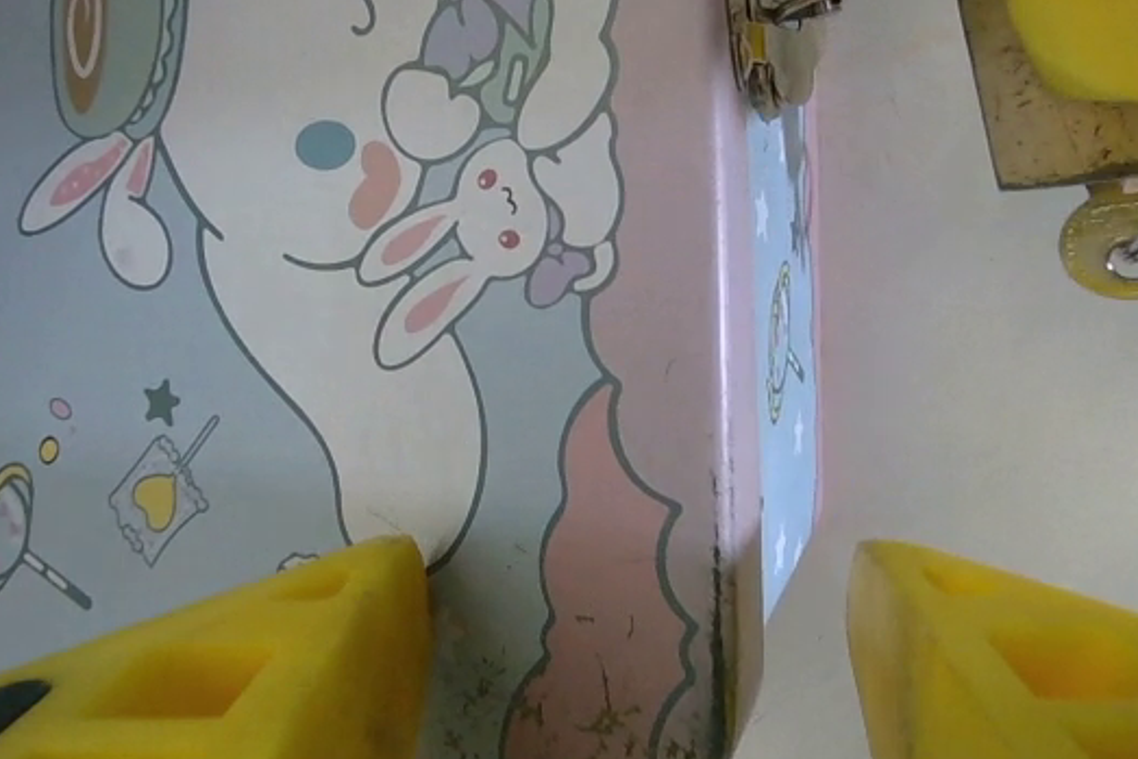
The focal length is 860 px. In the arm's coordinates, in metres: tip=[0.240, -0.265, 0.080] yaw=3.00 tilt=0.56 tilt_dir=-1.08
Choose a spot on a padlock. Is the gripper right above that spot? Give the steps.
Padlock: at (1082, 107)
Going straight down, the gripper lands at: (639, 586)
Offset right in the picture ≈ 0.045 m
Offset up in the picture ≈ 0.051 m
Picture right, in the arm's axes = (cos(yaw), sin(yaw)) = (cos(3.00), sin(3.00)) = (-0.990, 0.141)
Picture up, in the arm's axes = (-sin(yaw), cos(yaw)) = (-0.141, -0.990)
Move = offset right × picture right + offset up × picture up = 0.045 × (-0.990, 0.141) + 0.051 × (-0.141, -0.990) = (-0.052, -0.044) m
Target = tip + move = (0.240, -0.265) + (-0.052, -0.044) = (0.188, -0.309) m
Distance to move = √((-0.052)² + (-0.044)²) = 0.068 m
Lined up (within 0.02 m)? 0.068 ≥ 0.02, so no
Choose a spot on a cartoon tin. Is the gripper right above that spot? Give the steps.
Cartoon tin: at (364, 183)
Going straight down, the gripper lands at: (639, 586)
Offset right in the picture ≈ -0.027 m
Offset up in the picture ≈ 0.045 m
Picture right, in the arm's axes = (cos(yaw), sin(yaw)) = (cos(3.00), sin(3.00)) = (-0.990, 0.141)
Picture up, in the arm's axes = (-sin(yaw), cos(yaw)) = (-0.141, -0.990)
Move = offset right × picture right + offset up × picture up = -0.027 × (-0.990, 0.141) + 0.045 × (-0.141, -0.990) = (0.020, -0.048) m
Target = tip + move = (0.240, -0.265) + (0.020, -0.048) = (0.260, -0.313) m
Distance to move = √(0.020² + (-0.048)²) = 0.052 m
Lined up (within 0.02 m)? 0.052 ≥ 0.02, so no
